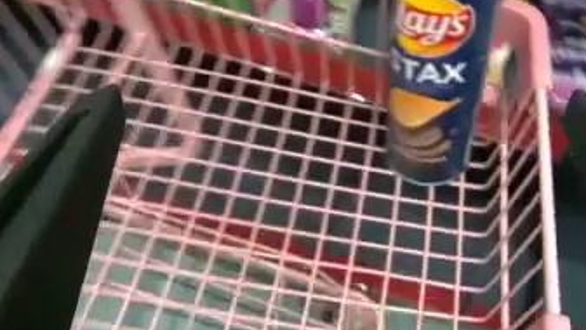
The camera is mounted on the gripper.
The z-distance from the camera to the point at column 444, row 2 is 11.8 in.
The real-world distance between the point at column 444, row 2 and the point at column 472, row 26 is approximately 1.0 in.
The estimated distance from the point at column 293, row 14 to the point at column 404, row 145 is 11.9 in.
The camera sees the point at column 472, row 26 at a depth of 12.3 in.
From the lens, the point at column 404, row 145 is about 16.1 in away.
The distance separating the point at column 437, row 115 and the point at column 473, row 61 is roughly 1.9 in.
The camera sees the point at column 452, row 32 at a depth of 12.5 in.
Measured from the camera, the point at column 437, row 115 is 14.7 in away.
